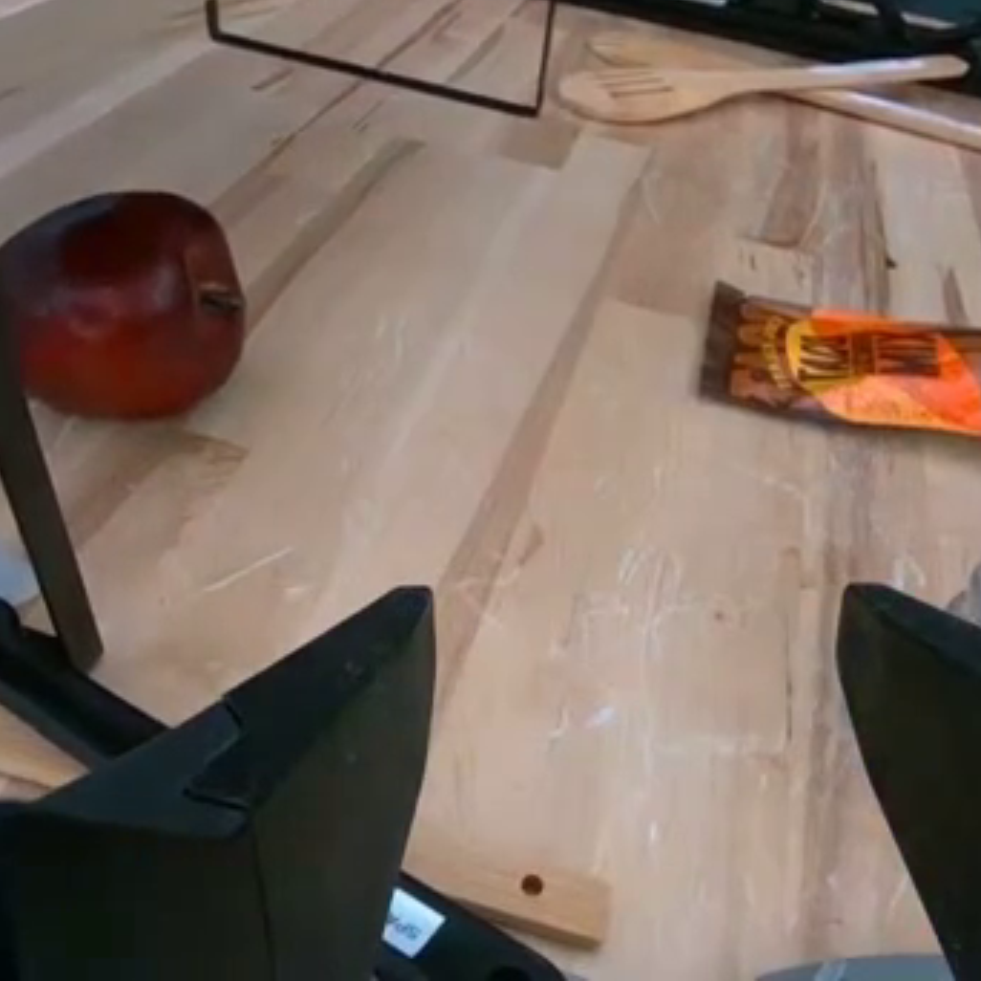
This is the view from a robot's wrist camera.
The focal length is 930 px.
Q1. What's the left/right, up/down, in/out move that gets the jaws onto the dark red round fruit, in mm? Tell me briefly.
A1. Looks like 127 mm to the left, 12 mm up and 163 mm forward.

